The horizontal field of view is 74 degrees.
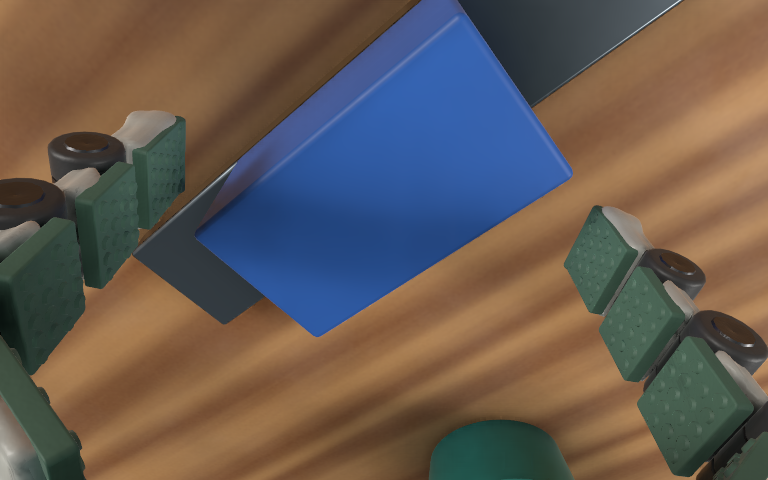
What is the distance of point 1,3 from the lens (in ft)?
0.554

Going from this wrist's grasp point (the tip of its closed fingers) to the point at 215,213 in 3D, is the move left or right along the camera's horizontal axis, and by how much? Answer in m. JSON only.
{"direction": "left", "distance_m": 0.047}

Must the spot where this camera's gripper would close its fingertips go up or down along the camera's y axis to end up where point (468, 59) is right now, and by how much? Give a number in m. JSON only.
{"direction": "up", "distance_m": 0.027}

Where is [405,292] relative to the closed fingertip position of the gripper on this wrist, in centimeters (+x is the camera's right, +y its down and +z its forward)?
(0.8, 3.7, 8.4)

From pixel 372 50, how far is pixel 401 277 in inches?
2.59

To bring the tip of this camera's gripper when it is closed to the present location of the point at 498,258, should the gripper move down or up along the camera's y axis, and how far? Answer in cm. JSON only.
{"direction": "down", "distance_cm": 2.1}

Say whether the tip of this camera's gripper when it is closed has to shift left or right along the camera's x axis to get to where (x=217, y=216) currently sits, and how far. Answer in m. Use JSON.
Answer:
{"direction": "left", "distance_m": 0.046}

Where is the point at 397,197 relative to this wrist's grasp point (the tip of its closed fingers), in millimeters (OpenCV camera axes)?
(2, 2, -18)

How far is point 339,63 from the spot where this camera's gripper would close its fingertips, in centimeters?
5.6

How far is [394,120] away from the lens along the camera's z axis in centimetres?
12.0

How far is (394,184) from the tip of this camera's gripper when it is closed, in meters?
0.020

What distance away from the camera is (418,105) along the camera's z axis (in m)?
0.118

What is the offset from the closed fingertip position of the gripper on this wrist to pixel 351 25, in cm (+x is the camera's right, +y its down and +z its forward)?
(-1.3, -5.9, 2.2)

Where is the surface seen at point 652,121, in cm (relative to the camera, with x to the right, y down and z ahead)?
(9.8, -4.3, 18.7)

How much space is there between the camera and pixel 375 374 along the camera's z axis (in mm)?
262

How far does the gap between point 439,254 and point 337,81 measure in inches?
2.34

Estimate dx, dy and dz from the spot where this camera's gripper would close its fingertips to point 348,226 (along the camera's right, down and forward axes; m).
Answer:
(-0.011, 0.009, -0.013)

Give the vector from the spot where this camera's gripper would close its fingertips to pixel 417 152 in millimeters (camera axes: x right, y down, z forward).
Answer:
(6, -8, -25)

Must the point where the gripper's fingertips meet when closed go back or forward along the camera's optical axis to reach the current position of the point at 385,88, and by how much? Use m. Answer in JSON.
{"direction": "back", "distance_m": 0.033}

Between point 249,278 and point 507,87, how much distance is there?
0.086 metres
